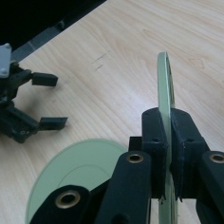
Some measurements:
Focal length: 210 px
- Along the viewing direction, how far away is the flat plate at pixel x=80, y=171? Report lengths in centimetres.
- around 28.3cm
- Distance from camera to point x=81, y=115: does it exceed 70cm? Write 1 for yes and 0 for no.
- 0
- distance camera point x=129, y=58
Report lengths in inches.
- around 14.7in
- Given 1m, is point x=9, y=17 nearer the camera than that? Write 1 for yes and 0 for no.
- 0
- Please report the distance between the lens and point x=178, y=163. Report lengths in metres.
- around 0.077m
